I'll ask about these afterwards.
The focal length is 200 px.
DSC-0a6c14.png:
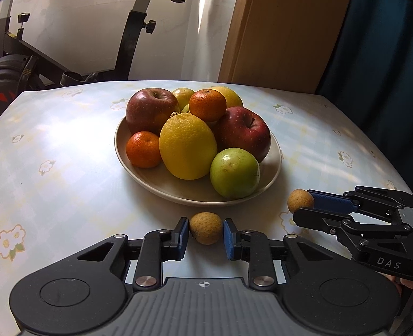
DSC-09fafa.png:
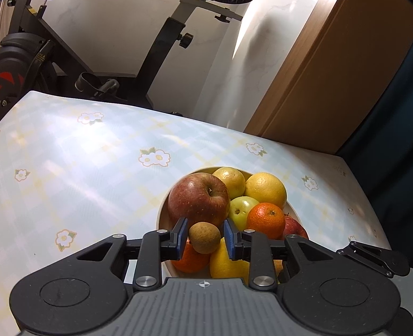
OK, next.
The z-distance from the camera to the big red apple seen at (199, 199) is 178 mm.
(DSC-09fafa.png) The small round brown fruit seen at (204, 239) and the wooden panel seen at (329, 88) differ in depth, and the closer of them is the small round brown fruit.
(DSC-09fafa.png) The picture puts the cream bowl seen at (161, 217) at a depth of 188 mm.
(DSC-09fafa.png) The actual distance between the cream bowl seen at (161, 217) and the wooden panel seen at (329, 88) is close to 434 mm.
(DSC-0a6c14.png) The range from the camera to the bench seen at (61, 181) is 176 mm.
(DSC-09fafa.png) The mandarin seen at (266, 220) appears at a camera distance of 167 mm.
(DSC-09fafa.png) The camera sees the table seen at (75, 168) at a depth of 214 mm.
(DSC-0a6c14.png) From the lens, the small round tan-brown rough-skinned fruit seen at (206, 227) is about 143 mm away.
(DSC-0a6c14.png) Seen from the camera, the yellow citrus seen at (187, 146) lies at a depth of 167 mm.
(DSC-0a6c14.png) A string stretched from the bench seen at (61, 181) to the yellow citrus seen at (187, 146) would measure 146 mm.
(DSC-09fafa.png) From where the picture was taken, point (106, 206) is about 201 mm away.
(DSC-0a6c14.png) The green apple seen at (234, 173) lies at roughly 159 mm from the camera.
